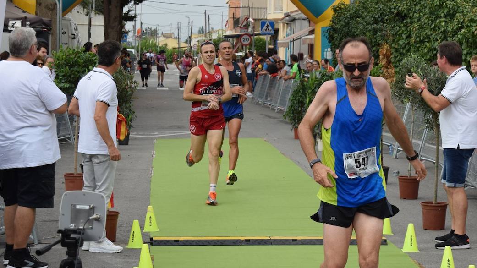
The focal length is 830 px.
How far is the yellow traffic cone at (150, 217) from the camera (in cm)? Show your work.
Endpoints: (151, 205), (147, 232)
Actual span ≈ 29.3 cm
Span in pixels = sqrt((151 - 147)^2 + (232 - 205)^2) = 27 px
Depth = focal length * actual span / span in pixels = 830 * 29.3 / 27 = 900.7 cm
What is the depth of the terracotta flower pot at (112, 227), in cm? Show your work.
Endpoints: (113, 209), (109, 240)
Actual span ≈ 30.7 cm
Span in pixels = sqrt((113 - 109)^2 + (240 - 209)^2) = 31 px
Depth = focal length * actual span / span in pixels = 830 * 30.7 / 31 = 822.0 cm
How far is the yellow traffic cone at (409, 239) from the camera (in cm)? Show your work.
Endpoints: (409, 223), (415, 252)
Actual span ≈ 29.0 cm
Span in pixels = sqrt((415 - 409)^2 + (252 - 223)^2) = 30 px
Depth = focal length * actual span / span in pixels = 830 * 29.0 / 30 = 802.3 cm
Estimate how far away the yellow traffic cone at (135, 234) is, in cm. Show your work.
Endpoints: (137, 219), (130, 248)
Actual span ≈ 29.4 cm
Span in pixels = sqrt((137 - 130)^2 + (248 - 219)^2) = 30 px
Depth = focal length * actual span / span in pixels = 830 * 29.4 / 30 = 813.4 cm
